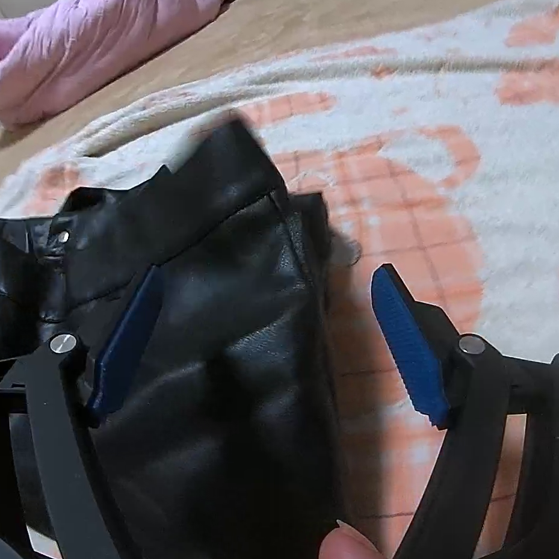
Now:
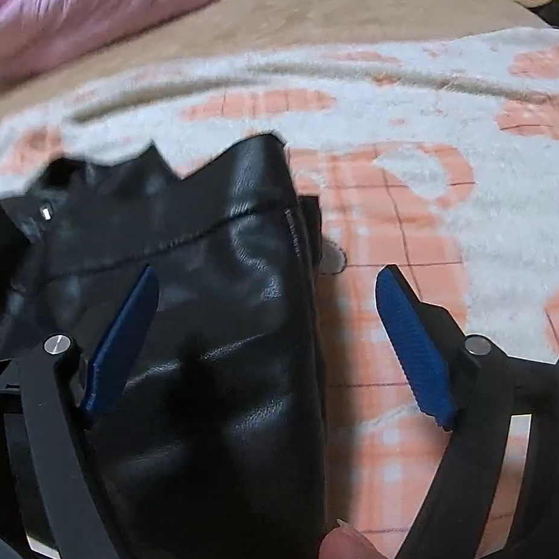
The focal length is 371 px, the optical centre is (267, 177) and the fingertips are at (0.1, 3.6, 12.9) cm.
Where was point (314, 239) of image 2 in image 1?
[318, 231]
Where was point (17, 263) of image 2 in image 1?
[42, 294]
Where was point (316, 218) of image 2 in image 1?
[321, 211]
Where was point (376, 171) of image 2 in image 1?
[382, 161]
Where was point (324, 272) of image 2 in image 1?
[337, 265]
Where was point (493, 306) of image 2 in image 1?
[508, 277]
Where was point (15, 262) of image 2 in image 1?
[39, 294]
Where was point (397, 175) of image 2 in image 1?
[402, 162]
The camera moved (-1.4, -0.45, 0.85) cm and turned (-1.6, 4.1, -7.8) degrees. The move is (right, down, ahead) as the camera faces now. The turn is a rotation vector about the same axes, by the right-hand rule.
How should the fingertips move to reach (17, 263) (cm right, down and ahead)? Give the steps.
In image 1: (42, 294)
Lens distortion: too large to triangulate
Depth ≈ 22.4 cm
Right of the camera ≈ -18.6 cm
Down from the camera ≈ 6.4 cm
From the fingertips = (right, down, depth) − fingertips = (-18.6, 6.4, 22.4) − (0.1, 3.6, 12.9) = (-18.7, 2.8, 9.5) cm
Would the fingertips close on that exact spot? no
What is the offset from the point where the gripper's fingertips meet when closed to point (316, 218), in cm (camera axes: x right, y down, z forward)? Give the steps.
In image 1: (321, 211)
Lens distortion: small
With the camera's turn undone = (321, 211) rotated by (1.6, -4.1, 7.8) degrees = (290, 206)
Disparity in x = 290 − 316 = -26 px
Pixels from centre = 290 − 267 = 23 px
Depth = (focal length × move right − pixels from centre × move ahead) ÷ disparity = (371 × (-1.4) − 23 × 0.85) ÷ (-26) = (-519.4 − 19.55) ÷ (-26) = -538.95 ÷ (-26) = 20.7 cm
Right of the camera = (x − centre x) × depth ÷ focal length = (316 − 267) × 20.7 ÷ 371 = 2.7 cm
Down from the camera = (y − centre y) × depth ÷ focal length = (218 − 177) × 20.7 ÷ 371 = 2.3 cm
From the fingertips = (right, down, depth) − fingertips = (2.7, 2.3, 20.7) − (0.1, 3.6, 12.9) = (2.6, -1.3, 7.8) cm
Would the fingertips close on that exact spot? no
